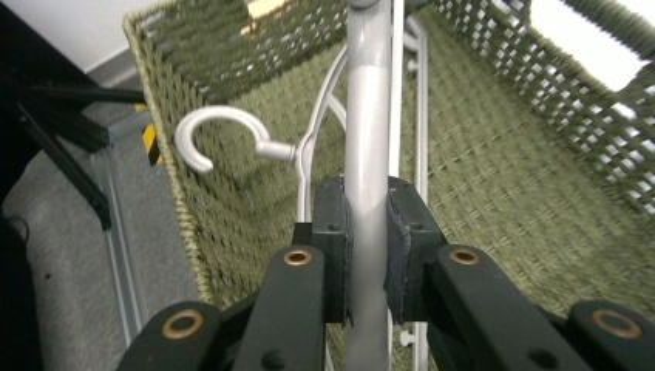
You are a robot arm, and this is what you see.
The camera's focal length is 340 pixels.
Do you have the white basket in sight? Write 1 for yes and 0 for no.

0

At which pixel can you see a woven basket, and how far away, in cm?

(496, 172), 26.5 cm

What's the camera's distance to the point at (91, 54)? Reply in plain English.

Roughly 118.8 cm.

What's the depth of the point at (195, 173) in this frame? Reply in plain English.

Estimated at 22.2 cm.

